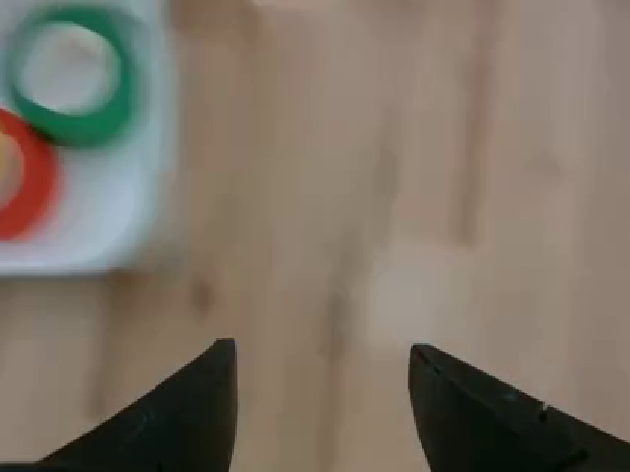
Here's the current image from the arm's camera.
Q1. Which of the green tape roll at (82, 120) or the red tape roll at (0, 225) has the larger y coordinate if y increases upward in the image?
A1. The green tape roll

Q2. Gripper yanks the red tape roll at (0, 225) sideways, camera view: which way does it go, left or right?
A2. Right

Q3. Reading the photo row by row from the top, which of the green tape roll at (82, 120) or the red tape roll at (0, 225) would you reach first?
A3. The green tape roll

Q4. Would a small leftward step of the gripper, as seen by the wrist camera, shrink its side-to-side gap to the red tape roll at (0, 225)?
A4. Yes

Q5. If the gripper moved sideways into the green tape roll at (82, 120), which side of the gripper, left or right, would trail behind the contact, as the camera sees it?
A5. Right

